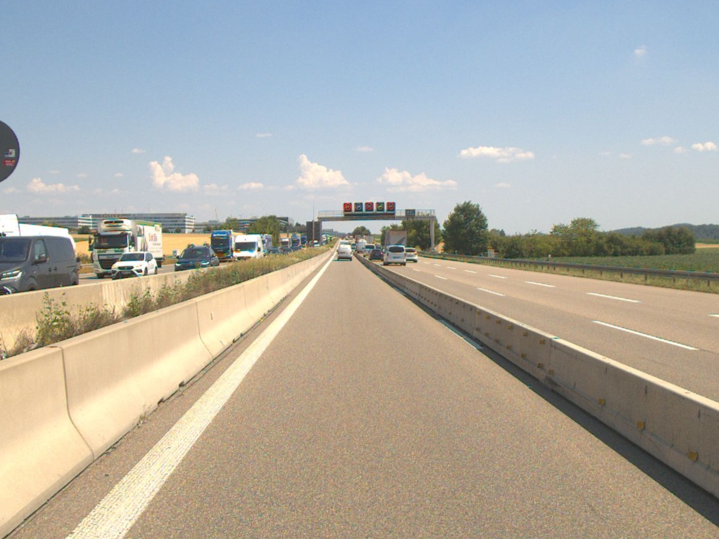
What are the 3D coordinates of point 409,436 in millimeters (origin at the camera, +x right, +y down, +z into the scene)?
(412, 1315, 7587)

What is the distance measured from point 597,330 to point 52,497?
14123 millimetres

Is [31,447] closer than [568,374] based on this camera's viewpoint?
Yes

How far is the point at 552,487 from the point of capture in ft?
20.0

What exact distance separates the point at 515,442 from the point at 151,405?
129 inches

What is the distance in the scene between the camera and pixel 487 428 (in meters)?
7.87

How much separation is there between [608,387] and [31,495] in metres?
5.20

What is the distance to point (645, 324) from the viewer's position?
1944 centimetres

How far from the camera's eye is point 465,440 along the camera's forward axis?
751 cm

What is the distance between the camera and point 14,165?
10671 millimetres

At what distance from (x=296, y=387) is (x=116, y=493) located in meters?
4.45

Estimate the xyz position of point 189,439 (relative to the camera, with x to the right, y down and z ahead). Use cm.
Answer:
(-136, 131, 738)

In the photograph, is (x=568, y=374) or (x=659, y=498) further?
(x=568, y=374)

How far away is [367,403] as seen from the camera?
362 inches

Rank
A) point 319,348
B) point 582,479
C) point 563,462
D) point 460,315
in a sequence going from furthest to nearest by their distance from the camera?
1. point 460,315
2. point 319,348
3. point 563,462
4. point 582,479

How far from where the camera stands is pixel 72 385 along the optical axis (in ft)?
21.5

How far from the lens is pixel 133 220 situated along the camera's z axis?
61767mm

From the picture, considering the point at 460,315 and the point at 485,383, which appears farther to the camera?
the point at 460,315

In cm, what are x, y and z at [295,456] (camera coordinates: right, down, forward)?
(-47, 133, 683)

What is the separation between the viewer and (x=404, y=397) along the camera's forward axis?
31.0ft

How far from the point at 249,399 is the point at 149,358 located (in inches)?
42.9

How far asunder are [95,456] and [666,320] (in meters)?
17.0

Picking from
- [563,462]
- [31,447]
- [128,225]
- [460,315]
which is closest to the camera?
[31,447]
